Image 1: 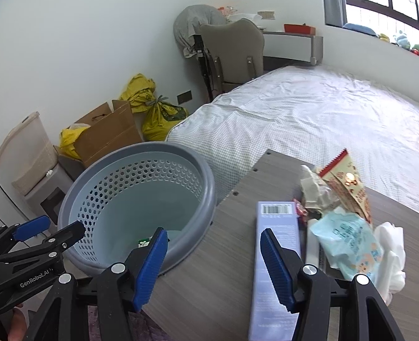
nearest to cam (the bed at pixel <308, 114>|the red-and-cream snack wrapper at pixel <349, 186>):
red-and-cream snack wrapper
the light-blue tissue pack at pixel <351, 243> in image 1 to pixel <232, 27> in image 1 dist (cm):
121.0
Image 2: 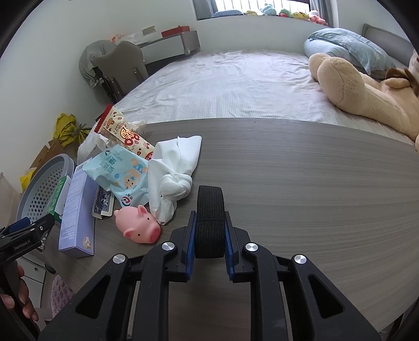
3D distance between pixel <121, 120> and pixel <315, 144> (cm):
26.3
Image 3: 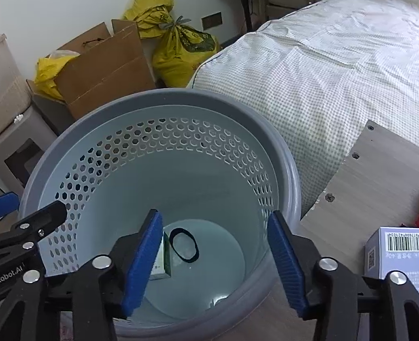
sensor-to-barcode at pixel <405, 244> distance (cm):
12.1
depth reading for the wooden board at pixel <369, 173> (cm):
19.2
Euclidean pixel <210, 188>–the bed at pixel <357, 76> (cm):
37.5
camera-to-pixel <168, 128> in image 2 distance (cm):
25.5
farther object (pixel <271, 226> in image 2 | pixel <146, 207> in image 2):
pixel <146, 207> in image 2
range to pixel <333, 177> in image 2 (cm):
14.4
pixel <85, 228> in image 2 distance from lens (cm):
14.1
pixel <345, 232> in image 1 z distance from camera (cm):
14.6
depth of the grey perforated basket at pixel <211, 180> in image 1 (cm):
26.5
